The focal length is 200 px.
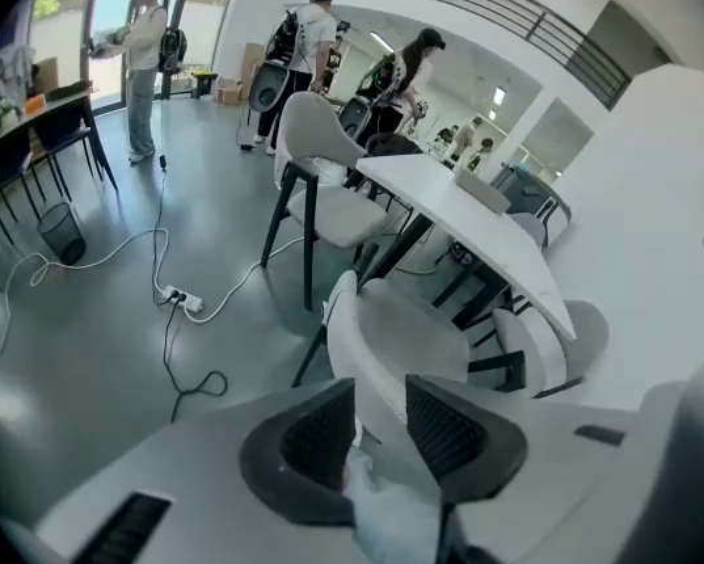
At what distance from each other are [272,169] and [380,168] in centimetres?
161.3

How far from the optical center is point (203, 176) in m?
1.268

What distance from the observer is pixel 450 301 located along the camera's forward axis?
1.371m

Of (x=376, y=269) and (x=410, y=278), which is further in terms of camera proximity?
(x=410, y=278)

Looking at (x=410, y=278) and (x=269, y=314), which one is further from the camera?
(x=410, y=278)

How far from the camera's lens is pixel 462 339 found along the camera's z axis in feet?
1.981

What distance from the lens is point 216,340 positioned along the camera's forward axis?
2.414 ft

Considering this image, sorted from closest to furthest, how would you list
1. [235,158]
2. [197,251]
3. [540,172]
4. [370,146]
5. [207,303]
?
[207,303], [197,251], [370,146], [235,158], [540,172]

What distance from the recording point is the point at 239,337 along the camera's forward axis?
77.7 centimetres

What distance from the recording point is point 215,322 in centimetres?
77.4

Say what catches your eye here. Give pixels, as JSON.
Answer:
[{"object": "backrest", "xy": [374, 345]}]

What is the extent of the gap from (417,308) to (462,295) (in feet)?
3.578

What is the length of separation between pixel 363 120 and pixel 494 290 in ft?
4.802

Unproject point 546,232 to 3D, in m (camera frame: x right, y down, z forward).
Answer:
(1.644, -0.424, 1.208)

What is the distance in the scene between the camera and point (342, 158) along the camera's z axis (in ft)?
2.846

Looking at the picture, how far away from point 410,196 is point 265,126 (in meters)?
2.313

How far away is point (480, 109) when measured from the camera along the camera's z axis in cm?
327.0

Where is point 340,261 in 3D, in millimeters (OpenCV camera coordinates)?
(-74, -126, 1228)
